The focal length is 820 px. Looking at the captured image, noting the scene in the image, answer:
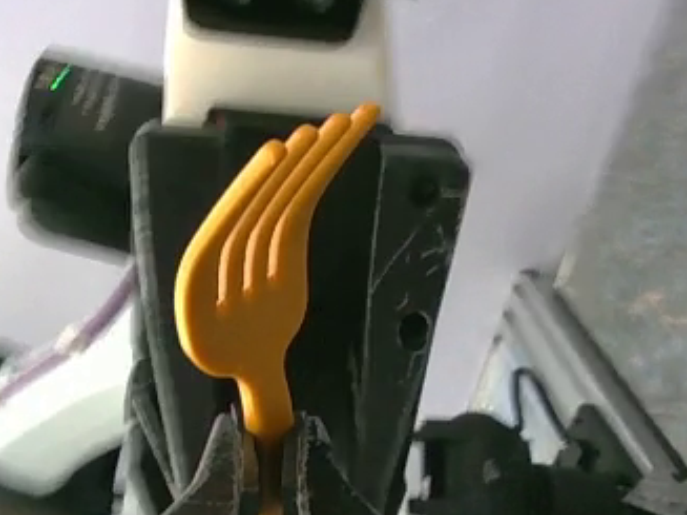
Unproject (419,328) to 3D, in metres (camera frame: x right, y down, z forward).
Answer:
(0.018, 0.017, 0.195)

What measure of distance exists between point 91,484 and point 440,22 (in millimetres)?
468

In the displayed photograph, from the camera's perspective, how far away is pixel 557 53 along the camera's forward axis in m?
0.73

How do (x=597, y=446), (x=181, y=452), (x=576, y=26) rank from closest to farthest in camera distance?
(x=181, y=452) < (x=597, y=446) < (x=576, y=26)

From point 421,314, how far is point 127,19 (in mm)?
558

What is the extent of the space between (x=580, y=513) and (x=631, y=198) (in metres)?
0.25

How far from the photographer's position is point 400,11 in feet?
2.31

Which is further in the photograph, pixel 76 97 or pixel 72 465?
pixel 72 465

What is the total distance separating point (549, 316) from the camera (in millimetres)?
732

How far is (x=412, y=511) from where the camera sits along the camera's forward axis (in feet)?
1.60

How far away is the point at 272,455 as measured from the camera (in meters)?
0.12

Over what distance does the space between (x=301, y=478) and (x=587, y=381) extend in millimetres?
572

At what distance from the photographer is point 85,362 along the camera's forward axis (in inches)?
15.95

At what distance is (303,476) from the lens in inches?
4.31

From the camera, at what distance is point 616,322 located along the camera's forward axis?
62.2 centimetres

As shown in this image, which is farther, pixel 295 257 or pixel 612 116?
pixel 612 116

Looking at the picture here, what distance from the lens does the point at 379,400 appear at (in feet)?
0.61

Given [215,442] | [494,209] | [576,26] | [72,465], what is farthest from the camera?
[494,209]

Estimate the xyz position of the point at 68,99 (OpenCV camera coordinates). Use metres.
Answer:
(-0.091, -0.052, 0.270)

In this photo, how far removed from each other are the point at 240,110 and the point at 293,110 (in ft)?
0.04

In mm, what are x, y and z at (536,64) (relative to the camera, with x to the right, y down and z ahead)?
(165, -165, 731)

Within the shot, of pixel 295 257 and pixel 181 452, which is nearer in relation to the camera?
pixel 295 257
